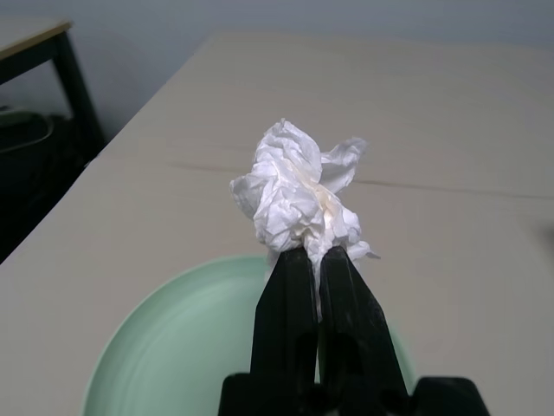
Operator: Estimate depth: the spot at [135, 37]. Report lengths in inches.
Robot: approx. 50.8 in
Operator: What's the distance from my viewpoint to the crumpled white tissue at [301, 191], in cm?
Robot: approx. 11.9 cm
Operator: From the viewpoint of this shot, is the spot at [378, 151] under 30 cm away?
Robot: no
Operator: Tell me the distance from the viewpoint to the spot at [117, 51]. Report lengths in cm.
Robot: approx. 133.9 cm
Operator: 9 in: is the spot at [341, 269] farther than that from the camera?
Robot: no
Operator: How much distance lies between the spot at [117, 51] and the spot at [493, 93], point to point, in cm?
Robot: approx. 133.1 cm
